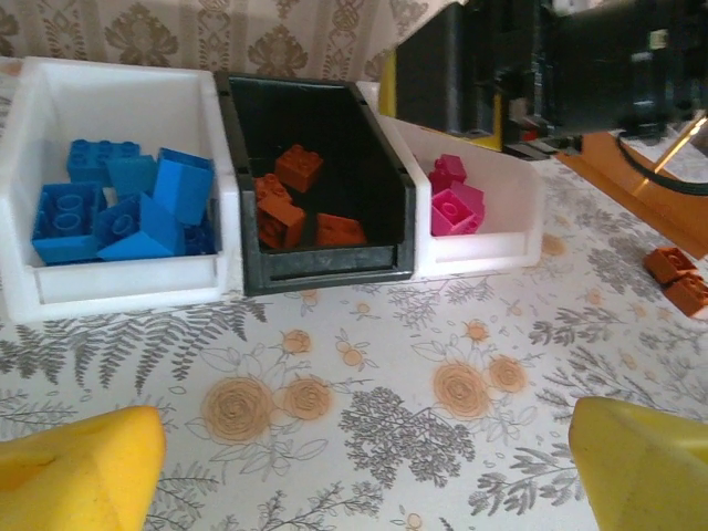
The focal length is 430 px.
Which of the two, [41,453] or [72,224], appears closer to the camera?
[41,453]

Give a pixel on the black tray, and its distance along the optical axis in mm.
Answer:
(321, 266), 286 mm

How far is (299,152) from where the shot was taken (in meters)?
0.38

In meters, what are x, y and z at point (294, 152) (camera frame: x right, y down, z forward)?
(-0.056, -0.101, 0.381)

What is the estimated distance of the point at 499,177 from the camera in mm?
379

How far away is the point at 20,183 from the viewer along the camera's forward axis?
0.23 metres

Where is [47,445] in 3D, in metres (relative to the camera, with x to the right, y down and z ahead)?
(-0.053, 0.031, 0.073)

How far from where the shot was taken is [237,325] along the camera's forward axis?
0.28 metres

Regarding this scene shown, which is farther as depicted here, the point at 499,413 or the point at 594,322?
the point at 594,322

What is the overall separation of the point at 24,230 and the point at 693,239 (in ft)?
1.99

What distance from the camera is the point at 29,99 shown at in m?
0.26

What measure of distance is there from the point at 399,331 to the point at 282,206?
125mm

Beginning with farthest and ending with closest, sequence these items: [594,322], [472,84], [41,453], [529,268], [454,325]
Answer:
[529,268]
[594,322]
[454,325]
[472,84]
[41,453]

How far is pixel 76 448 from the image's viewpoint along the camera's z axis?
0.237 ft

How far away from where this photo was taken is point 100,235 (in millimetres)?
247

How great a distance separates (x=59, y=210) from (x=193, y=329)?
0.10 meters

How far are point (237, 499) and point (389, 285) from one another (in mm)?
181

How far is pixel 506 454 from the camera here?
0.27 meters
